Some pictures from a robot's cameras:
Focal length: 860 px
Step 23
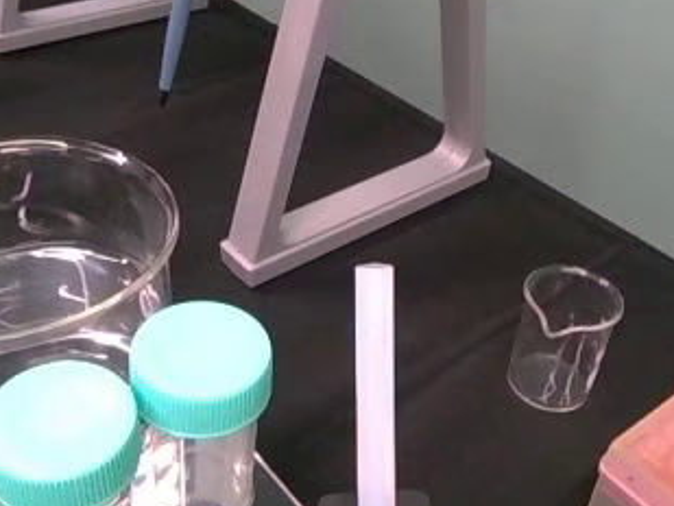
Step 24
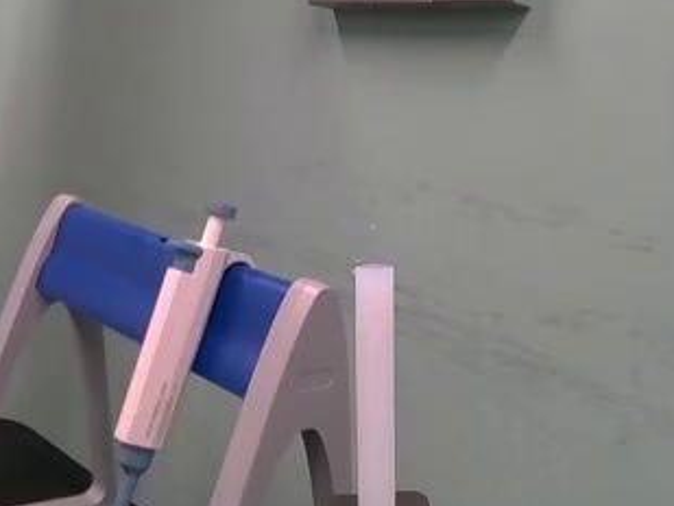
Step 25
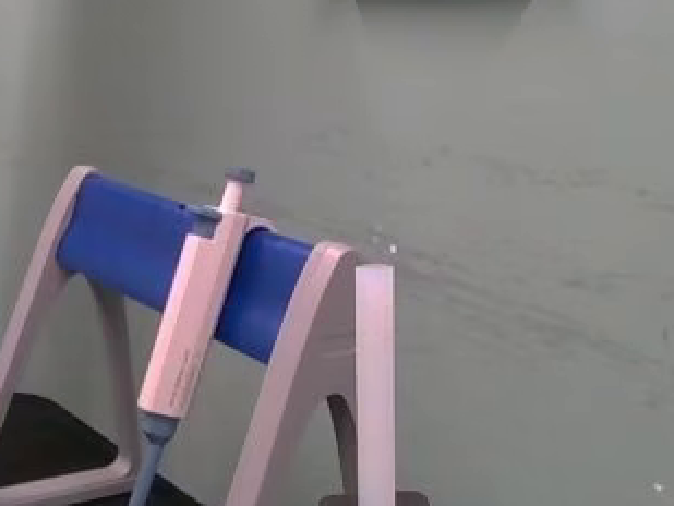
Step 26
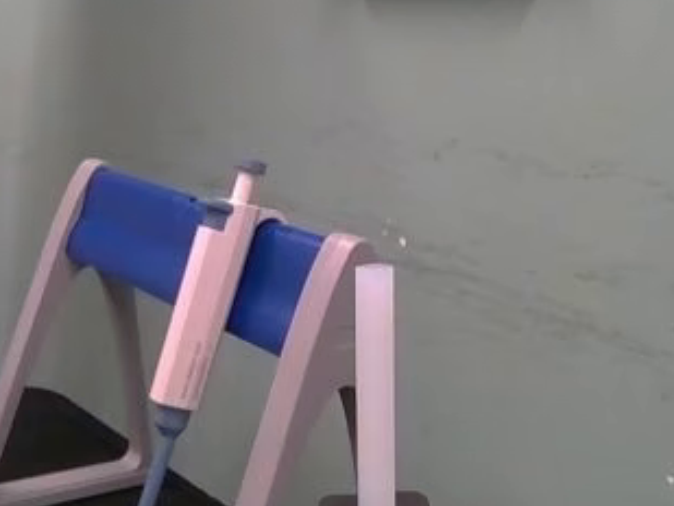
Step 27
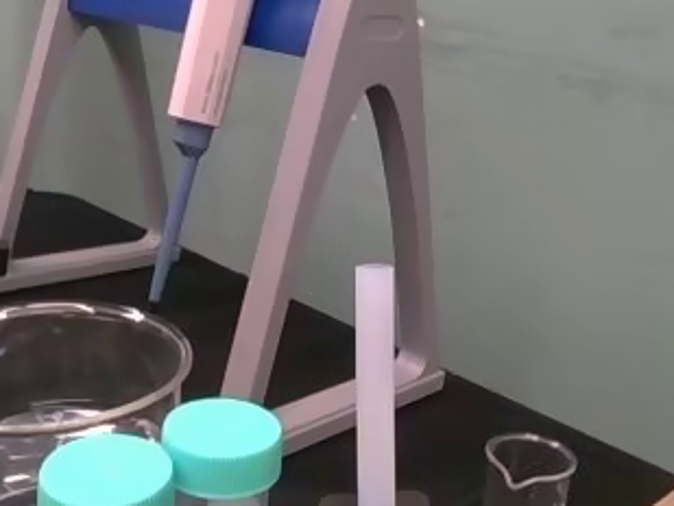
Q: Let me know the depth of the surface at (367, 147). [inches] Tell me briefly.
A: The depth is 36.3 in.
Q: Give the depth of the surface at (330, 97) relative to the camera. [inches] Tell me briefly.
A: I'd estimate 16.0 in.
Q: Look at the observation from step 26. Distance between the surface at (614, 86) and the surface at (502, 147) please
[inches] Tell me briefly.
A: 4.8 in or so.
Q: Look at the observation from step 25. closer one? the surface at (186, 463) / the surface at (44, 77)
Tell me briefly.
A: Should be the surface at (186, 463).
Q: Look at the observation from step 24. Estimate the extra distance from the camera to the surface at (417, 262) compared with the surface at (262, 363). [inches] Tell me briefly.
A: About 16.4 in further away.
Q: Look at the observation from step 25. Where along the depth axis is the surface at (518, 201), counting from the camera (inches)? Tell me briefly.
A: 31.5 in.
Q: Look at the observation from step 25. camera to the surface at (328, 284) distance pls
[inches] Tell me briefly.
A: 17.5 in, roughly.
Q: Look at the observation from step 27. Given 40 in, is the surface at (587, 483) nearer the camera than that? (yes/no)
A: Yes.
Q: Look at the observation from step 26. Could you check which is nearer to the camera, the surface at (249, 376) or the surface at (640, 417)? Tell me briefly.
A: The surface at (640, 417), it seems.
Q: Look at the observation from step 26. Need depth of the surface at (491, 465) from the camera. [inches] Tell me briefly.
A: The depth is 33.2 in.
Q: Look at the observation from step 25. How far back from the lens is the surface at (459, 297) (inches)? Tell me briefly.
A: About 33.6 in from the camera.
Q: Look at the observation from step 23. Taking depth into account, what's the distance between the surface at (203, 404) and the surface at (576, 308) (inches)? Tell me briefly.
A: Roughly 8.2 in in a straight line.
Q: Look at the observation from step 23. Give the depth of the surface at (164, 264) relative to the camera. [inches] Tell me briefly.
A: Close to 9.4 in.
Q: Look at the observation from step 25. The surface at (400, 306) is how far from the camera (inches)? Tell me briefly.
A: 35.7 in.
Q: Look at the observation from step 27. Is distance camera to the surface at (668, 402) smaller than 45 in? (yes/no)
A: Yes.
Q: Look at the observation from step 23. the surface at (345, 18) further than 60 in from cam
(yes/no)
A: No.
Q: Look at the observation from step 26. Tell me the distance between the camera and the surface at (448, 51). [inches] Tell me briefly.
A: Depth: 33.4 in.
